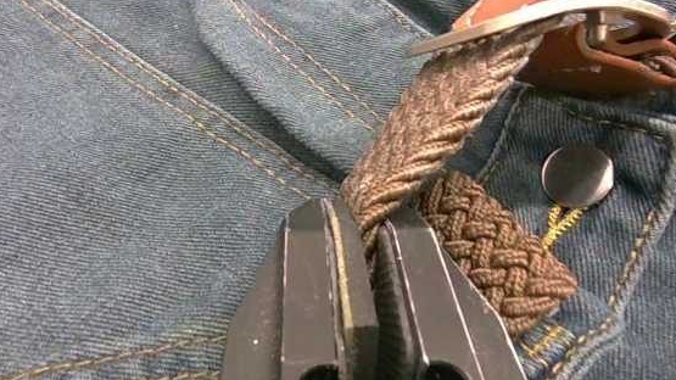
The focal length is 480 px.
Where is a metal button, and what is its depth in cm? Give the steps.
Pixel: (576, 173)
Edge pixels: (541, 181), (613, 169)
Apparent size = √((613 − 541)² + (181 − 169)²) = 73 px
True size ≈ 1.6 cm
Depth = focal length × true size ÷ apparent size = 480 × 1.6 ÷ 73 = 10.5 cm
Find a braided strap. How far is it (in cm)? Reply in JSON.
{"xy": [431, 123], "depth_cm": 8.3}
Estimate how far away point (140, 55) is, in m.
0.146
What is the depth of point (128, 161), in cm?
12.1
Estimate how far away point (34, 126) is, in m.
0.129
